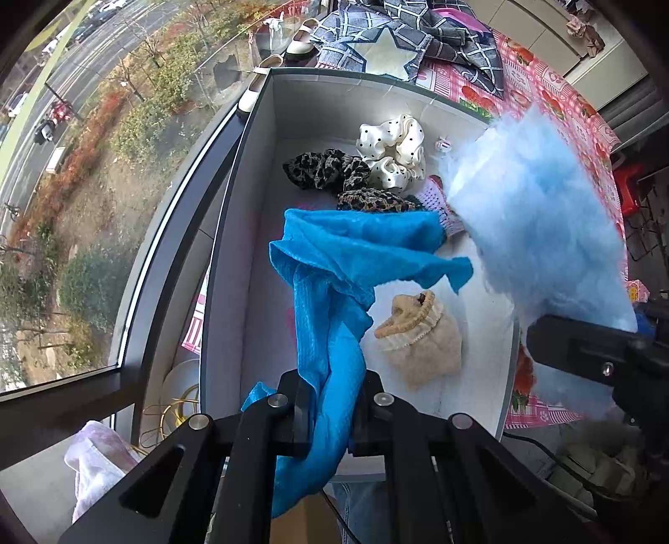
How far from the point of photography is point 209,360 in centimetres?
12.7

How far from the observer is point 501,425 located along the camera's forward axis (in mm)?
139

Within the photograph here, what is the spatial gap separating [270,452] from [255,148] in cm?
18.7

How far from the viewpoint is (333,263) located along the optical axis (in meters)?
0.08

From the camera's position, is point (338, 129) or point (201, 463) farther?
point (338, 129)

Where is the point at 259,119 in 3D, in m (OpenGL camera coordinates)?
(-0.051, 0.125, -0.160)

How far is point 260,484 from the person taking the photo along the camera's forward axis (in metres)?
0.04

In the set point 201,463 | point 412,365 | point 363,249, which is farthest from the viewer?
point 412,365

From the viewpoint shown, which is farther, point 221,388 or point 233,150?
point 233,150

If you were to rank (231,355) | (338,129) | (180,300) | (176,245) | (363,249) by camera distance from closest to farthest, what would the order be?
(363,249) → (231,355) → (338,129) → (176,245) → (180,300)

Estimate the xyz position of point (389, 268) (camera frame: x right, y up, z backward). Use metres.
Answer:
(0.020, 0.006, -0.081)

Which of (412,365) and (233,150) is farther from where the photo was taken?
(233,150)

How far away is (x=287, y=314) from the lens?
0.22 metres

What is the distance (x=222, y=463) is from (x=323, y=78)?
0.25 metres

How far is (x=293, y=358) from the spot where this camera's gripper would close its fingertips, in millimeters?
99

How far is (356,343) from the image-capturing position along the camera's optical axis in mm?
92

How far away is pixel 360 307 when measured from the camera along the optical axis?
99 millimetres

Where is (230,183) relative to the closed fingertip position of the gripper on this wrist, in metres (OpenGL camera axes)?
(-0.056, 0.094, -0.002)

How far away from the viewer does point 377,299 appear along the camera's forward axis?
0.23 metres

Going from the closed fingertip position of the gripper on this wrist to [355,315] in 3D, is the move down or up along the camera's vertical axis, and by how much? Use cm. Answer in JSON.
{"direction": "up", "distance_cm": 2.4}

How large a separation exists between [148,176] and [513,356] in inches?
44.99

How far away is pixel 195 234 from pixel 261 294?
20.70 inches

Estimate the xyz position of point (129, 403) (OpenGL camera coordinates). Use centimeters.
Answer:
(-55.3, -32.8, -50.0)

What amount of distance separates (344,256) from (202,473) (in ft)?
0.26

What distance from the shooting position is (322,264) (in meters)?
0.08

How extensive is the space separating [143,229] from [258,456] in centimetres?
98.6

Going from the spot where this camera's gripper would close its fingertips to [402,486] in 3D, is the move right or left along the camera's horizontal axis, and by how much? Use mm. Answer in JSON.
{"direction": "right", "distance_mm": 18}
